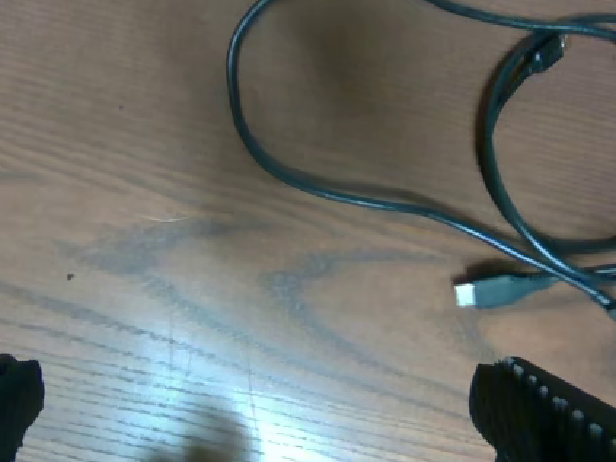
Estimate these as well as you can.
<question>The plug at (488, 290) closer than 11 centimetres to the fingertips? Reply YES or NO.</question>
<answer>NO.</answer>
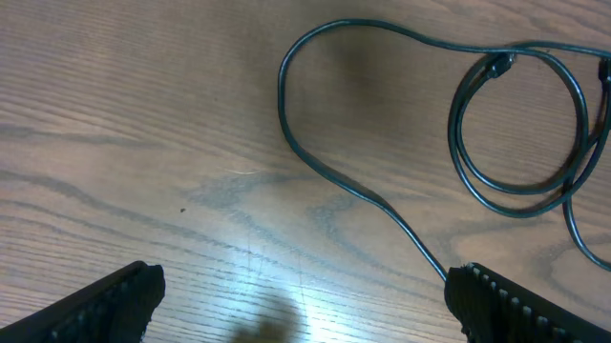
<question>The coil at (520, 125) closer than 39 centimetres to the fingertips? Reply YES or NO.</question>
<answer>YES.</answer>
